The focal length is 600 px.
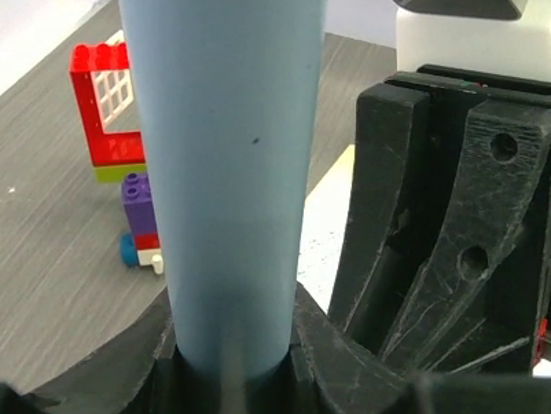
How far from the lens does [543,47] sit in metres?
0.17

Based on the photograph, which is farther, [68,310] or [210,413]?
[68,310]

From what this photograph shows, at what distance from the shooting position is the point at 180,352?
100 millimetres

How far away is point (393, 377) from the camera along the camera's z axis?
84 mm

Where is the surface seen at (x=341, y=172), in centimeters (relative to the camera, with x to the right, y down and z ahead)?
(6.4, -3.4, 59.3)

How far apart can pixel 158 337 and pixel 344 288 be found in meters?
0.10

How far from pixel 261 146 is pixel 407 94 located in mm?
129

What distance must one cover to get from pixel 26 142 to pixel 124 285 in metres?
0.22

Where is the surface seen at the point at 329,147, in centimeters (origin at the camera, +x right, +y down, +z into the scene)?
(5.4, -6.1, 61.9)

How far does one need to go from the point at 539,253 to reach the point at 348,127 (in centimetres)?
47.9

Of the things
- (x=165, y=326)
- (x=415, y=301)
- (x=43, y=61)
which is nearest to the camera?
(x=165, y=326)

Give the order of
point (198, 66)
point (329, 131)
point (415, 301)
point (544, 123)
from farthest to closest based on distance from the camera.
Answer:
point (329, 131) → point (415, 301) → point (544, 123) → point (198, 66)

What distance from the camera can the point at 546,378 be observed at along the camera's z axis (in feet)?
0.11

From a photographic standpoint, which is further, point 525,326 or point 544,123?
point 525,326

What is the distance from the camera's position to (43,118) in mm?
631

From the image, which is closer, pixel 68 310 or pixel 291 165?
pixel 291 165

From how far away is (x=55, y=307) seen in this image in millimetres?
474

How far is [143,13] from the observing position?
0.06 metres

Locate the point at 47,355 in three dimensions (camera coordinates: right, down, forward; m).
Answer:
(-0.176, 0.114, 0.445)

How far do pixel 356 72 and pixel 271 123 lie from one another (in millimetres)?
669

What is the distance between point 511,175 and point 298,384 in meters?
0.10

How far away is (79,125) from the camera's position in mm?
627

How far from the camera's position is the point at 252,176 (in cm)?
6.9
